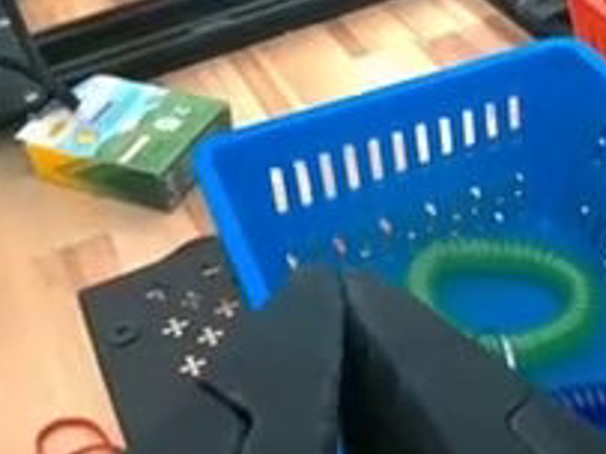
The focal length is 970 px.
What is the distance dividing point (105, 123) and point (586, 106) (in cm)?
34.7

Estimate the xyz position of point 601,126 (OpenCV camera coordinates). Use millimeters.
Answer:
(79, -27, 260)

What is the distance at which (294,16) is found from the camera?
0.651 metres

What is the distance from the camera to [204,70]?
2.068 ft

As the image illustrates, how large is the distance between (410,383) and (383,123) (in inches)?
7.43

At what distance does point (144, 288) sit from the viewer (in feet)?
0.976

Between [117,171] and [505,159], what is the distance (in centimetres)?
29.6

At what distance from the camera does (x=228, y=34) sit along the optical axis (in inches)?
25.15

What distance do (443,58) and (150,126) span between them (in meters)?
0.194

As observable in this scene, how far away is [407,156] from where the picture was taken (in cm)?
27.0

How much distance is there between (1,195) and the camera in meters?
0.556

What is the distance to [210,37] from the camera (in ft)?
2.084

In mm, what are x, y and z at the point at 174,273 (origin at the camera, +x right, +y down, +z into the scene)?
(-40, 14, 301)

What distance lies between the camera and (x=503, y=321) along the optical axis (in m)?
0.266

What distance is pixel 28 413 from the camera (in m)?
0.440

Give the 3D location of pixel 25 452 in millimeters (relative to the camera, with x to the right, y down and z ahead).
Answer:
(-121, 97, 425)

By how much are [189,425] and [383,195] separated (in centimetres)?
20.7
